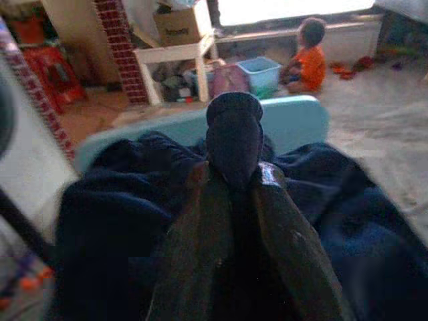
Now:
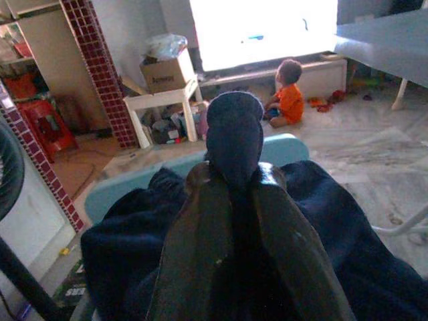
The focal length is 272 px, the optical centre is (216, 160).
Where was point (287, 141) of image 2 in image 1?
[307, 104]
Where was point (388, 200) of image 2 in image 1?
[403, 178]
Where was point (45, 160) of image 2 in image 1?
[51, 110]
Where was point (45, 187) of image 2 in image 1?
[51, 138]
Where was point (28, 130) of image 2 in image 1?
[32, 76]
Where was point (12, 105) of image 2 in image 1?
[15, 48]
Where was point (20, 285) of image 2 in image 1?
[20, 232]
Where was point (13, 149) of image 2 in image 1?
[4, 93]
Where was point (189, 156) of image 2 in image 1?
[194, 112]
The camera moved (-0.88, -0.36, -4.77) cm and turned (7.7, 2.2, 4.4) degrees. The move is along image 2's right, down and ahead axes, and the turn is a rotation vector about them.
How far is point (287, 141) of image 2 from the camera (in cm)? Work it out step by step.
In image 1: (307, 104)
Lens distortion: small
Without the rotation = (307, 104) rotated by (-7.7, -2.2, -4.4) degrees = (291, 136)
Parallax in y = 136 - 141 = -5 px, too small to triangulate
Estimated depth ≈ 44.3 cm
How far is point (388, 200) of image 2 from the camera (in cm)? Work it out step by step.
In image 1: (403, 178)
Lens distortion: small
Without the rotation = (403, 178) rotated by (-7.7, -2.2, -4.4) degrees = (393, 200)
Parallax in x = 393 - 388 = 5 px, too small to triangulate
Estimated depth ≈ 112.1 cm
